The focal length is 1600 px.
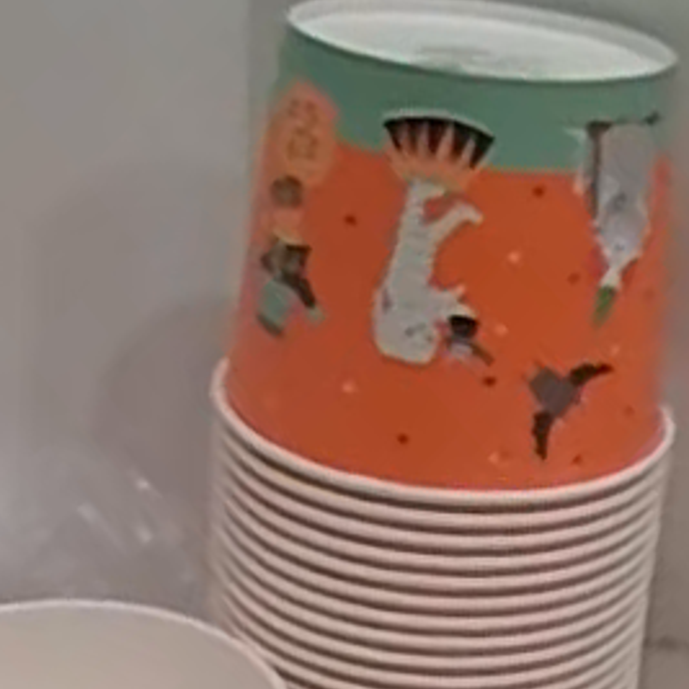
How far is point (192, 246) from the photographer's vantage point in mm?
761

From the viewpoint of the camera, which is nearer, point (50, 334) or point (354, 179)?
point (354, 179)

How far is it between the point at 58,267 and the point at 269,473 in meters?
0.205

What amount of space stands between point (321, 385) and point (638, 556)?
0.140m

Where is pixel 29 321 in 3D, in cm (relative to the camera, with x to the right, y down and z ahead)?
(-13.4, -0.9, 70.6)

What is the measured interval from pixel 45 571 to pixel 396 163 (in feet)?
0.800

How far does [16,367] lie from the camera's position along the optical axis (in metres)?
0.714

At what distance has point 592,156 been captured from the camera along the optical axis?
0.482 meters

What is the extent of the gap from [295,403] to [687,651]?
0.698 feet

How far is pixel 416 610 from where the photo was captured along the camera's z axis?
0.543 m

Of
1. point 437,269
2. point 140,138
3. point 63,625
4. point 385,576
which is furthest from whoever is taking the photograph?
point 140,138

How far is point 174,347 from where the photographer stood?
2.336 feet

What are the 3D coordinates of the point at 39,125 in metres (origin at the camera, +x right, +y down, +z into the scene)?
(-0.117, -0.084, 0.644)

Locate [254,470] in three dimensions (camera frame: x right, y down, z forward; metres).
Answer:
(-0.030, 0.043, 0.543)

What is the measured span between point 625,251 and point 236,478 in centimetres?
15.4

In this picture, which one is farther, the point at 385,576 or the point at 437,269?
the point at 385,576

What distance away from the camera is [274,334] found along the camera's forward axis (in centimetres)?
52.4

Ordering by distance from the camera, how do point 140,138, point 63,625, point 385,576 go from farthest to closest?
point 140,138 → point 63,625 → point 385,576

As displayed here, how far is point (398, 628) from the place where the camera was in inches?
21.53

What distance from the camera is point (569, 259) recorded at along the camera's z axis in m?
0.495

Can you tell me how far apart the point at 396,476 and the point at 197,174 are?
26.4 centimetres

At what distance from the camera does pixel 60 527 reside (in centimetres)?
63.1
